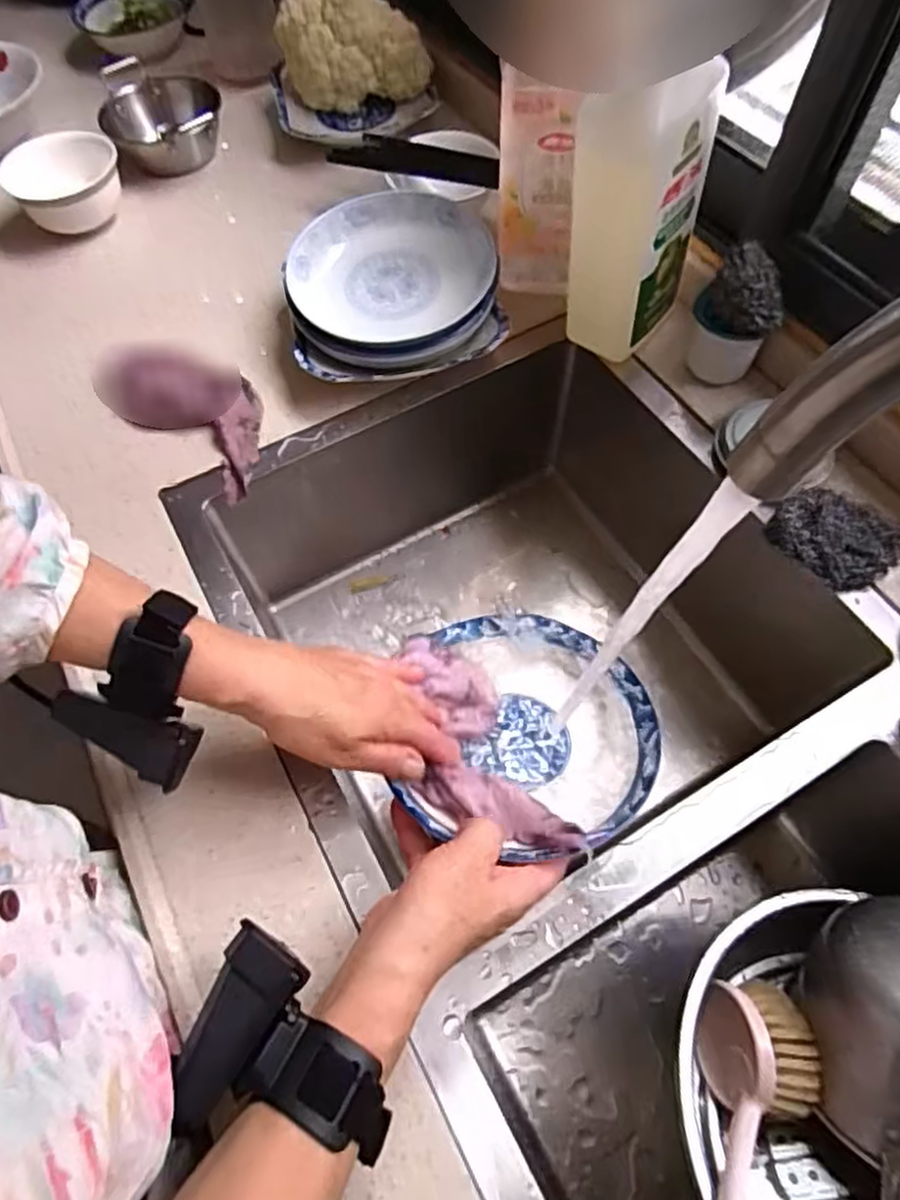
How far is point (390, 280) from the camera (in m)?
0.579
